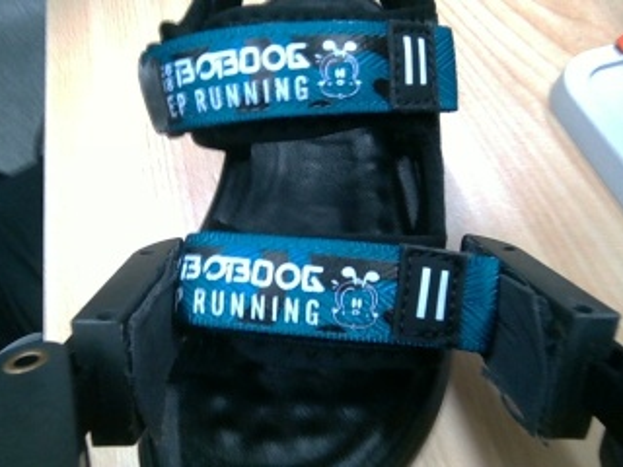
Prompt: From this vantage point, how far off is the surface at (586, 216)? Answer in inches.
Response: approx. 6.3 inches

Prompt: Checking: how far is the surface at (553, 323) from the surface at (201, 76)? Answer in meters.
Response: approx. 0.088 meters

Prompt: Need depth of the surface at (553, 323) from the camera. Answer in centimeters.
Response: approx. 7.2 centimeters

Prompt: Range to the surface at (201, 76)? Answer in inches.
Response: approx. 3.9 inches

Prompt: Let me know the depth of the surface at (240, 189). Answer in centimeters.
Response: approx. 9.3 centimeters

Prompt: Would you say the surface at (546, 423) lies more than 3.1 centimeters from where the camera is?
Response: yes

